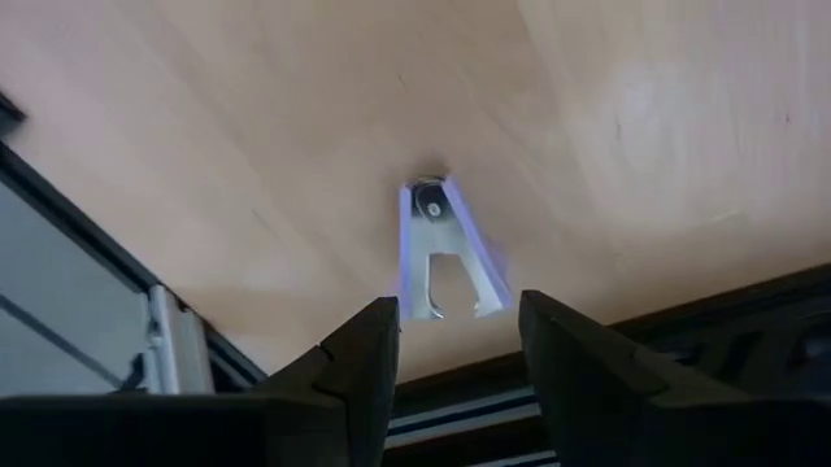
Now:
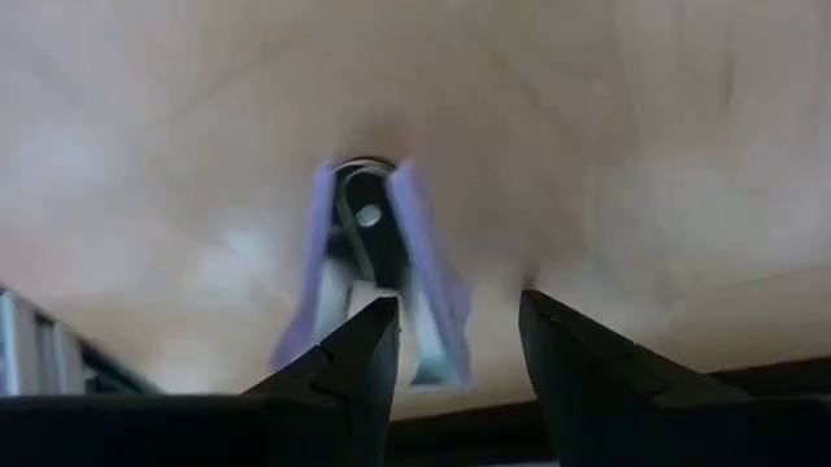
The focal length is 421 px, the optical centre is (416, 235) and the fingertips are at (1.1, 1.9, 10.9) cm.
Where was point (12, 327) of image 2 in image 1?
[166, 316]
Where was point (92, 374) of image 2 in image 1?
[211, 354]
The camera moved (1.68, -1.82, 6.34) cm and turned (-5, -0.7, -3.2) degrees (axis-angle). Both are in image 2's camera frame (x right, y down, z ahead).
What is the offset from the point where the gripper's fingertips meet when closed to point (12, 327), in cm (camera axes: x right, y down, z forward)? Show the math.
Match in image 1: (166, 316)
Lens distortion: small
With the camera's turn undone = (166, 316) rotated by (5, 0.7, 3.2) degrees = (173, 264)
Disparity in x = 173 - 12 = 161 px
Pixels from centre = 173 - 416 = -243 px
Depth = (focal length × move right - pixels from centre × move ahead) / disparity = (421 × 1.68 - (-243) × 6.34) / 161 = (707.28 - (-1540.62)) / 161 = 2247.9 / 161 = 14.0 cm
Right of the camera ≈ -13.6 cm
Down from the camera ≈ 3.1 cm
From the fingertips = (right, down, depth) - fingertips = (-13.6, 3.1, 14.0) - (1.1, 1.9, 10.9) = (-14.7, 1.2, 3.1) cm
Is that point where the fingertips would close? no
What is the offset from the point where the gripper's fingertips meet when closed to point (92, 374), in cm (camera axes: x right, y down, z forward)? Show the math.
Match in image 1: (211, 354)
Lens distortion: small
With the camera's turn undone = (211, 354) rotated by (5, 0.7, 3.2) degrees = (216, 304)
Disparity in x = 216 - 92 = 124 px
Pixels from centre = 216 - 416 = -200 px
Depth = (focal length × move right - pixels from centre × move ahead) / disparity = (421 × 1.68 - (-200) × 6.34) / 124 = (707.28 - (-1268)) / 124 = 1975.28 / 124 = 15.9 cm
Right of the camera ≈ -12.4 cm
Down from the camera ≈ 5.3 cm
From the fingertips = (right, down, depth) - fingertips = (-12.4, 5.3, 15.9) - (1.1, 1.9, 10.9) = (-13.5, 3.4, 5.0) cm
Is that point where the fingertips would close? no
